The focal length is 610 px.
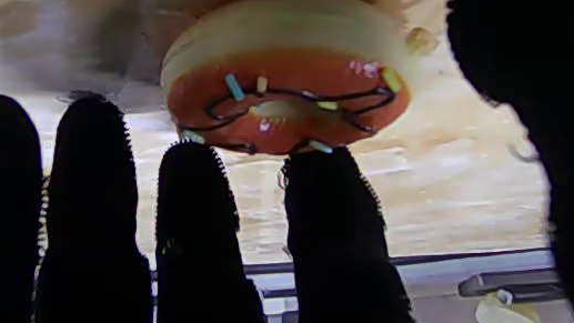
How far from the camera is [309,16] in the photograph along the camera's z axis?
0.322 feet

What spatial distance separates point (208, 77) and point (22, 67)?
0.166ft

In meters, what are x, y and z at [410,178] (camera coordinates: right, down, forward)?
(0.048, 0.005, 0.245)

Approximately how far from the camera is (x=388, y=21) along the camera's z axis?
0.344 feet

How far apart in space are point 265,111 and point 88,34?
0.125 feet

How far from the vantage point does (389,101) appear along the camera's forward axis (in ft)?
0.36

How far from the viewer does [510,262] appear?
53.7 cm

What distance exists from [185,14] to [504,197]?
0.22 metres

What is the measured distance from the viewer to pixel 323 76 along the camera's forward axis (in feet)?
0.33

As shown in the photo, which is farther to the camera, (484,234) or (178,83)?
(484,234)

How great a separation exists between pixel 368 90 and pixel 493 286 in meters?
0.46

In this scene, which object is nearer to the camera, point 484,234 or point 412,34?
point 412,34

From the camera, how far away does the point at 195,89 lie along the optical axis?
10.5 cm

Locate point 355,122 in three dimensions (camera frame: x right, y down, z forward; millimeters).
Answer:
(13, -8, 120)

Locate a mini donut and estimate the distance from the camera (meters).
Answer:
(283,84), 0.102 meters

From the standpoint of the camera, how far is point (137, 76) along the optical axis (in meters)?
0.14

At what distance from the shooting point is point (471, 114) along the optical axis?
17.6 cm
